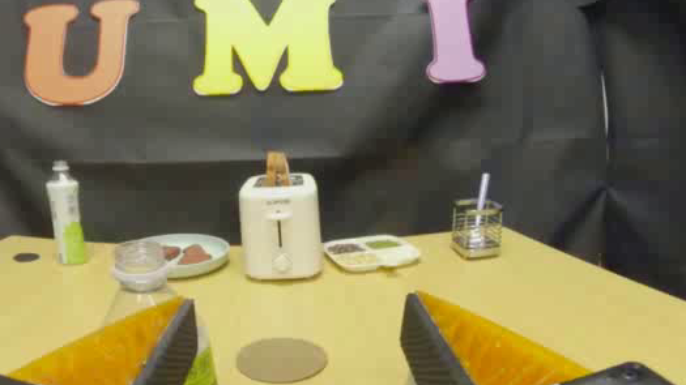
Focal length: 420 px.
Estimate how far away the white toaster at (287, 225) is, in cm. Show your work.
Real span ~ 11.9 cm
Endpoints: (240, 229), (319, 224)
Apparent span = sqrt((319 - 240)**2 + (229 - 224)**2) = 79 px
Distance from the camera = focal length * real span / apparent span = 420 * 11.9 / 79 = 63.3 cm
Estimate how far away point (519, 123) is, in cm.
95.6
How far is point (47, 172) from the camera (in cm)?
84.5
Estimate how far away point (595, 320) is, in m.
0.36
